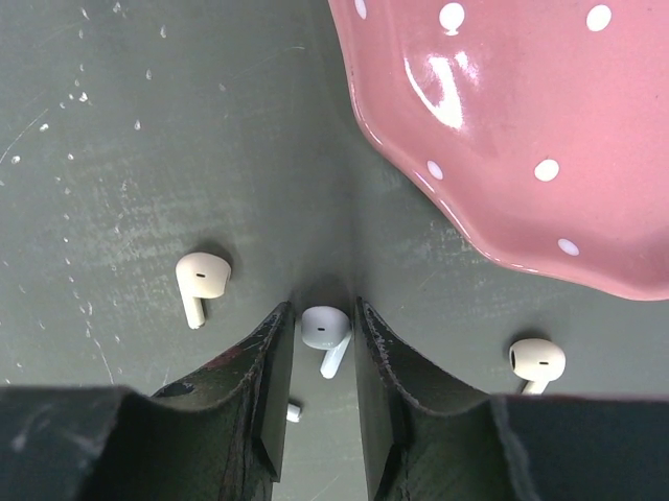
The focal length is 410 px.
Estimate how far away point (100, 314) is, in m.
0.155
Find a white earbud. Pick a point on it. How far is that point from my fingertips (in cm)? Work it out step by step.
Where the fingertips would meet: pixel (324, 309), depth ≈ 14.9 cm
White earbud: pixel (537, 359), depth ≈ 14.3 cm
Ahead = object depth - fingertip depth = 14.3 - 14.9 = -0.6 cm
Right of the fingertips ≈ 7.5 cm
Down from the fingertips ≈ 1.7 cm
Total distance = √(ahead² + right² + down²) = √((-0.6)² + 7.5² + 1.7²) = 7.7 cm
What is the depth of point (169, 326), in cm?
15.6
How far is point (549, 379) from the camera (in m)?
0.145
